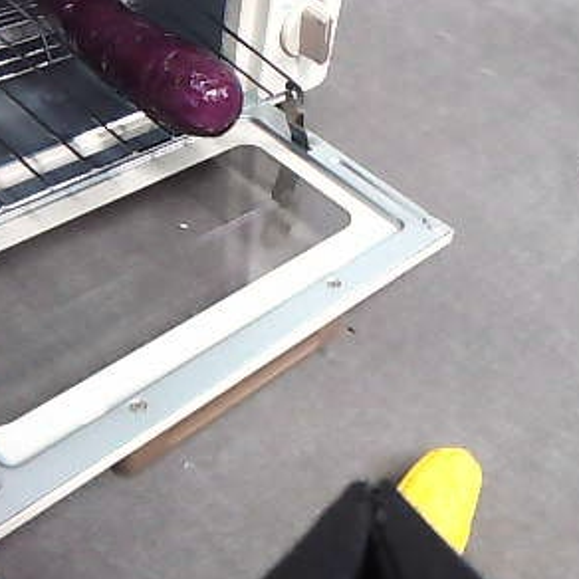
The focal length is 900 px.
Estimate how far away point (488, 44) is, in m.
0.732
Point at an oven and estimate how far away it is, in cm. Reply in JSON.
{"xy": [22, 274], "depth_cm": 47.3}
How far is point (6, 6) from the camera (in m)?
0.596
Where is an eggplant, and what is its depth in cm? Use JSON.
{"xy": [177, 80], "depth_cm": 42.4}
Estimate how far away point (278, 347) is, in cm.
41.6
